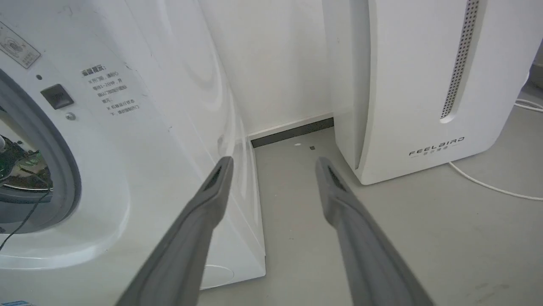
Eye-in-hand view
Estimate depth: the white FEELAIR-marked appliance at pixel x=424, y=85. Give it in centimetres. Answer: about 39.6 centimetres
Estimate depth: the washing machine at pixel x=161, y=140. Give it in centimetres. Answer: about 22.4 centimetres
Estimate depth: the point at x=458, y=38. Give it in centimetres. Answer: about 34.6 centimetres
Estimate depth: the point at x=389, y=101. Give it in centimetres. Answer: about 41.1 centimetres
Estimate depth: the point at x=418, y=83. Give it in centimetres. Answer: about 39.3 centimetres
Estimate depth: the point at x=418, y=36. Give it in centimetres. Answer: about 33.9 centimetres
